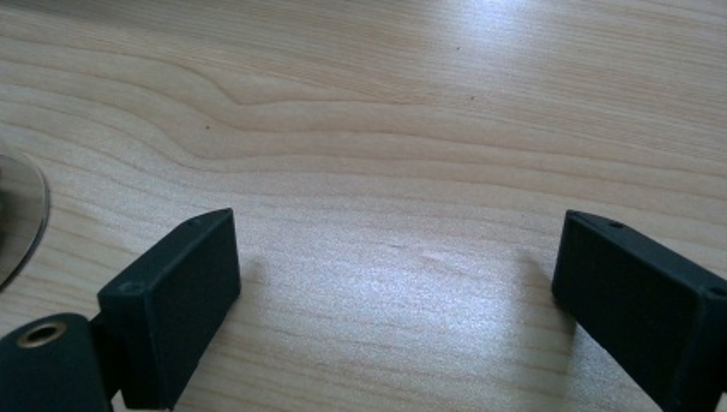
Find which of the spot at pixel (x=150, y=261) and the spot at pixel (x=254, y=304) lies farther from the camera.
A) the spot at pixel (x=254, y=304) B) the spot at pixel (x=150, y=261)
A) the spot at pixel (x=254, y=304)
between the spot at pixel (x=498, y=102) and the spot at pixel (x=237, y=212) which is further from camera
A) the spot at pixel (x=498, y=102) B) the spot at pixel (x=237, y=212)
A) the spot at pixel (x=498, y=102)
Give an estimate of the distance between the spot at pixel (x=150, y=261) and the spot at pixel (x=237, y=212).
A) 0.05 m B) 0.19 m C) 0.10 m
A) 0.05 m
